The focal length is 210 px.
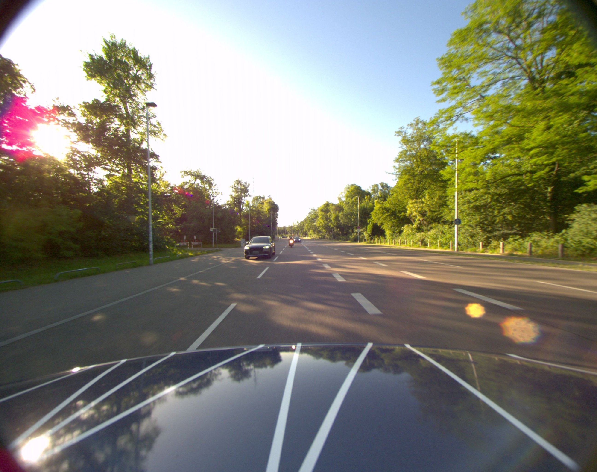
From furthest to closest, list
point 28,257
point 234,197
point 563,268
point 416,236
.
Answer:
point 234,197, point 416,236, point 28,257, point 563,268

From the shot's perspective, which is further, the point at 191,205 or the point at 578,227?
the point at 191,205

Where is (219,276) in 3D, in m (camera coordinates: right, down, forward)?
(-3.53, 1.67, 9.24)

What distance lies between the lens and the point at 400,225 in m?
33.8

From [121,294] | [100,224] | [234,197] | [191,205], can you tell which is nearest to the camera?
[121,294]

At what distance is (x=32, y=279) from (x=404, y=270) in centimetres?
1606

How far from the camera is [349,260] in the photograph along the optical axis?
13332 mm

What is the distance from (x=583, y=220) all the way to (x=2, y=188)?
30.9m

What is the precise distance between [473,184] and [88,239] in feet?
92.5

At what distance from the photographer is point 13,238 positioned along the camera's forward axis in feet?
36.1

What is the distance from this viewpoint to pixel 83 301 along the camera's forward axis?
19.5 ft

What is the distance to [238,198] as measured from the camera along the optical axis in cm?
7881

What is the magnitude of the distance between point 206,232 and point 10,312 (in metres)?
32.4

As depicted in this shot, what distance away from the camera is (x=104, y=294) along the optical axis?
266 inches

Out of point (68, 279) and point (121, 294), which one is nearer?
point (121, 294)

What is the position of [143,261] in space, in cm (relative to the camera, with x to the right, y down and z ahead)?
(-1123, 169, 1505)

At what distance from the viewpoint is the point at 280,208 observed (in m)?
79.3

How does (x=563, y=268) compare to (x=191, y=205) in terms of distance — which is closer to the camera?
(x=563, y=268)

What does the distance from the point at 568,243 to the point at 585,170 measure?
11.2 metres

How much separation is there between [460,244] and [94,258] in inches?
1160

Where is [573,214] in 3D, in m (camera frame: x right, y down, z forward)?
(18.35, -1.57, 14.07)

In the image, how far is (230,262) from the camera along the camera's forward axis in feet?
46.9

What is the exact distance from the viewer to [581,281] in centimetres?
655
